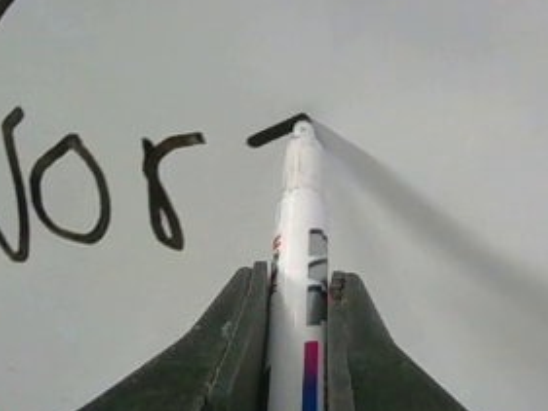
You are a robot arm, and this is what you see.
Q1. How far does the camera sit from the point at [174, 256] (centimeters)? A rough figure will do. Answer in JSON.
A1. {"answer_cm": 22}

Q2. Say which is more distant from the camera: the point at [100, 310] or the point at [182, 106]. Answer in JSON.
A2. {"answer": "point at [100, 310]"}

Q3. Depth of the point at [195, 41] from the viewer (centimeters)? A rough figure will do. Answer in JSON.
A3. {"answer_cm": 18}

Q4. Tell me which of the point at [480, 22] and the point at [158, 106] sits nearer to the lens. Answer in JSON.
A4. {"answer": "point at [480, 22]"}

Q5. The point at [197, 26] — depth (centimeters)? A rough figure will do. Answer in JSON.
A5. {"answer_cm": 18}

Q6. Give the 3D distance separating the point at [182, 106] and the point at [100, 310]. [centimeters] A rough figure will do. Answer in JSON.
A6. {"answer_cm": 7}

